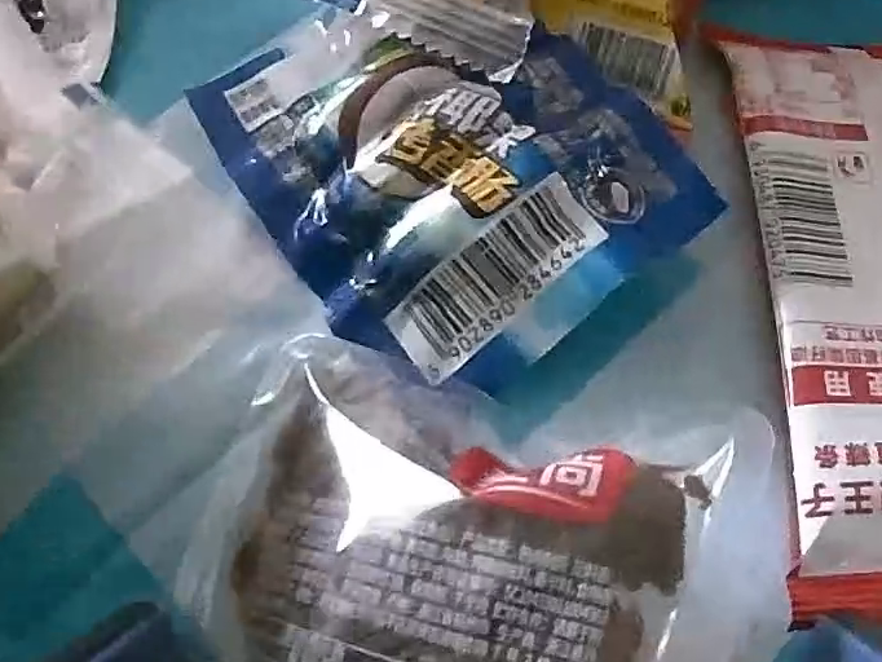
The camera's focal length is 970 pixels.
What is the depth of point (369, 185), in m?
0.171
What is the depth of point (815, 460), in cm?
15.4
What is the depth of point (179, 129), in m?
0.195
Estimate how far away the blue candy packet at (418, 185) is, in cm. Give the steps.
Actual span: about 6.8 cm
Edge pixels: (300, 276), (588, 57)
Apparent span = sqrt((588 - 300)^2 + (276 - 57)^2) = 362 px
Depth = focal length * actual span / apparent span = 970 * 6.8 / 362 = 18.2 cm
